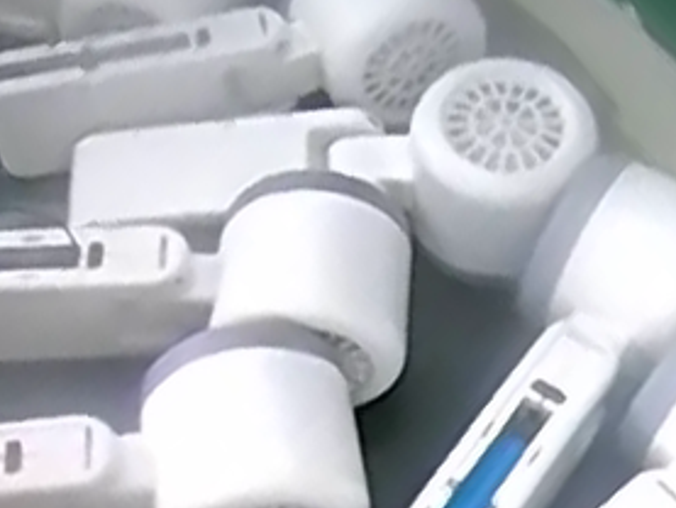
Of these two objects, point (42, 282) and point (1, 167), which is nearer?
point (42, 282)

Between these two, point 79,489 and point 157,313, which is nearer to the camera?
point 79,489

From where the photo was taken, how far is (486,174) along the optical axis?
0.438 metres

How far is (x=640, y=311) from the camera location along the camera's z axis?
1.384ft

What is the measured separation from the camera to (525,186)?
435 millimetres

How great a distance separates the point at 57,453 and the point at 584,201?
0.168 metres

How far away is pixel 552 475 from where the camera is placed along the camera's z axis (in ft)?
1.267

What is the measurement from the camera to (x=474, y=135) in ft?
1.458

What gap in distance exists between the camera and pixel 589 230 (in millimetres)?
423

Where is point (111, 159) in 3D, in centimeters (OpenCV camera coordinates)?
(-7.5, -3.1, 47.4)

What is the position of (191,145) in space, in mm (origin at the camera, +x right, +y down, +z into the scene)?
(-48, -36, 472)

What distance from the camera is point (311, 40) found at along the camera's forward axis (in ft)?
1.553

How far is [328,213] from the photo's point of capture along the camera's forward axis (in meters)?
0.417

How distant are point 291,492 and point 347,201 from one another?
0.095 metres

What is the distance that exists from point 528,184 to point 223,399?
120 mm

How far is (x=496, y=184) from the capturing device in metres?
0.436

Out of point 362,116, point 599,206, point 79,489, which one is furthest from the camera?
point 362,116

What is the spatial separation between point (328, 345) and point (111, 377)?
0.078 meters

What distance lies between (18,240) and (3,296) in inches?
0.69

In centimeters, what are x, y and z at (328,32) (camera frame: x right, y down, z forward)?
(-0.3, -7.3, 47.6)

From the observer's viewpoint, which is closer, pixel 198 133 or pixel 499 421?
pixel 499 421

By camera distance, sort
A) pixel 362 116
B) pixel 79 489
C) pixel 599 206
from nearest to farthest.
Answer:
pixel 79 489 → pixel 599 206 → pixel 362 116

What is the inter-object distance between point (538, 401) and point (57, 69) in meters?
0.191
